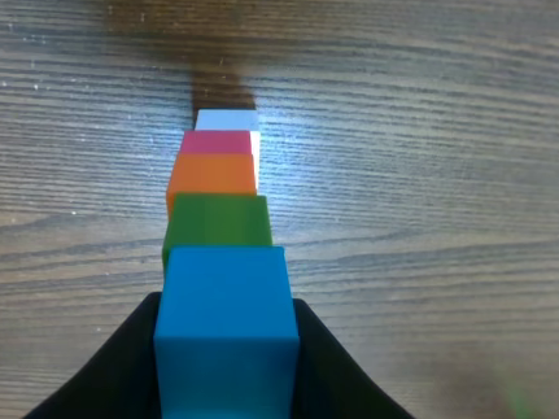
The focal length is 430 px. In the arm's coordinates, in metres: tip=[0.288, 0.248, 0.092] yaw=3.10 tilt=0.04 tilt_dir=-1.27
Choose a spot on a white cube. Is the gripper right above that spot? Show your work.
White cube: at (226, 119)
Spot straight below the gripper: (225, 320)
Offset right in the picture ~ -0.003 m
Offset up in the picture ~ 0.019 m
Picture right, in the arm's axes = (cos(yaw), sin(yaw)) = (cos(3.10), sin(3.10)) = (-0.999, 0.042)
Picture up, in the arm's axes = (-sin(yaw), cos(yaw)) = (-0.042, -0.999)
Move = offset right * picture right + offset up * picture up = -0.003 * (-0.999, 0.042) + 0.019 * (-0.042, -0.999) = (0.002, -0.019) m
Goal = tip + move = (0.288, 0.248) + (0.002, -0.019) = (0.290, 0.229) m
Distance to move = sqrt(0.002**2 + (-0.019)**2) = 0.019 m
Lined up (within 0.02 m)? 0.019 < 0.02, so yes
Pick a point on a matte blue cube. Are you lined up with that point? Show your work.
Matte blue cube: at (226, 292)
Spot straight below the gripper: (225, 320)
Offset right in the picture ~ 0.000 m
Offset up in the picture ~ 0.018 m
Picture right, in the arm's axes = (cos(yaw), sin(yaw)) = (cos(3.10), sin(3.10)) = (-0.999, 0.042)
Picture up, in the arm's axes = (-sin(yaw), cos(yaw)) = (-0.042, -0.999)
Move = offset right * picture right + offset up * picture up = 0.000 * (-0.999, 0.042) + 0.018 * (-0.042, -0.999) = (-0.001, -0.018) m
Goal = tip + move = (0.288, 0.248) + (-0.001, -0.018) = (0.287, 0.230) m
Distance to move = sqrt((-0.001)**2 + (-0.018)**2) = 0.018 m
Lined up (within 0.02 m)? 0.018 < 0.02, so yes
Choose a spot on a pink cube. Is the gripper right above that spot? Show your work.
Pink cube: at (215, 143)
Spot straight below the gripper: (225, 320)
Offset right in the picture ~ -0.005 m
Offset up in the picture ~ 0.023 m
Picture right, in the arm's axes = (cos(yaw), sin(yaw)) = (cos(3.10), sin(3.10)) = (-0.999, 0.042)
Picture up, in the arm's axes = (-sin(yaw), cos(yaw)) = (-0.042, -0.999)
Move = offset right * picture right + offset up * picture up = -0.005 * (-0.999, 0.042) + 0.023 * (-0.042, -0.999) = (0.004, -0.023) m
Goal = tip + move = (0.288, 0.248) + (0.004, -0.023) = (0.292, 0.225) m
Distance to move = sqrt(0.004**2 + (-0.023)**2) = 0.023 m
Lined up (within 0.02 m)? 0.023 >= 0.02, so no
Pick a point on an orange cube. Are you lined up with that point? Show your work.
Orange cube: at (215, 175)
Spot straight below the gripper: (225, 320)
Offset right in the picture ~ -0.004 m
Offset up in the picture ~ 0.021 m
Picture right, in the arm's axes = (cos(yaw), sin(yaw)) = (cos(3.10), sin(3.10)) = (-0.999, 0.042)
Picture up, in the arm's axes = (-sin(yaw), cos(yaw)) = (-0.042, -0.999)
Move = offset right * picture right + offset up * picture up = -0.004 * (-0.999, 0.042) + 0.021 * (-0.042, -0.999) = (0.003, -0.021) m
Goal = tip + move = (0.288, 0.248) + (0.003, -0.021) = (0.291, 0.227) m
Distance to move = sqrt(0.003**2 + (-0.021)**2) = 0.021 m
Lined up (within 0.02 m)? 0.021 >= 0.02, so no
